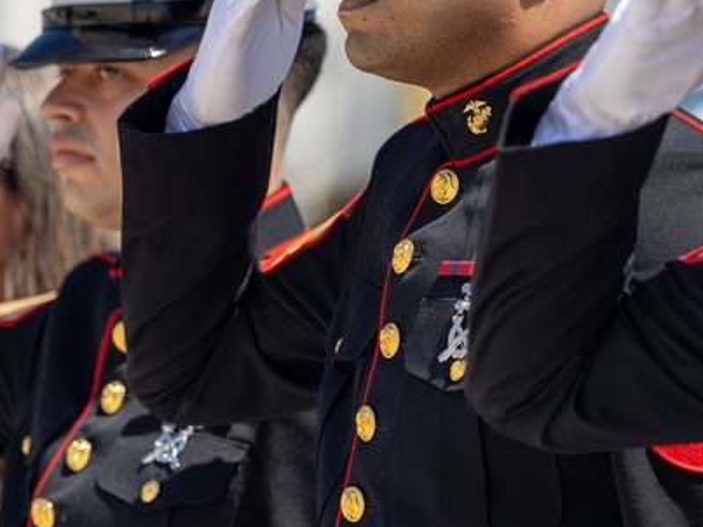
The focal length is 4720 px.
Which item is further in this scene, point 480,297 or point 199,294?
point 199,294

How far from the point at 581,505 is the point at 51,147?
2.07m

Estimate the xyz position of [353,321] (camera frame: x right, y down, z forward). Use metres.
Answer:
(0.00, 0.07, 5.47)

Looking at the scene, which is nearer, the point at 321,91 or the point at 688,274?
the point at 688,274

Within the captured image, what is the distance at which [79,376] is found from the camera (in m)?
6.75

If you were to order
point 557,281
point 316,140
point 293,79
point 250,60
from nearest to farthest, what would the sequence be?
point 557,281 < point 250,60 < point 293,79 < point 316,140

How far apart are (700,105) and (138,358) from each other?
562 cm

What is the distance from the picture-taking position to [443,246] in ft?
17.3

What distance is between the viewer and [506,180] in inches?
179

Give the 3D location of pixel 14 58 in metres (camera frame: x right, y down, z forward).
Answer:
(-0.49, -0.30, 6.84)

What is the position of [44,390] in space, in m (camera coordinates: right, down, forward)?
(-0.44, 0.18, 6.72)

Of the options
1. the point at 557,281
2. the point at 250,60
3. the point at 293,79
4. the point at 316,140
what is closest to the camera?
the point at 557,281

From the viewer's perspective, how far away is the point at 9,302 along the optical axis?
7.84 m

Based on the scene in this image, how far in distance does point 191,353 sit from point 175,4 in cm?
117

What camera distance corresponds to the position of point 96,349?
265 inches

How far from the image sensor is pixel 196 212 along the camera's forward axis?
5.62m

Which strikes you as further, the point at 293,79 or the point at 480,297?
the point at 293,79

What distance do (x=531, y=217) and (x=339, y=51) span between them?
67.0 ft

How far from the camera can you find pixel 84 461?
6.42m

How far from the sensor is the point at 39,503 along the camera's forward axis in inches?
253

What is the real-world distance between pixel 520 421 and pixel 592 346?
0.11 metres

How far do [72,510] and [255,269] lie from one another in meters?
0.57

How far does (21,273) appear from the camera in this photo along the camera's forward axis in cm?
796
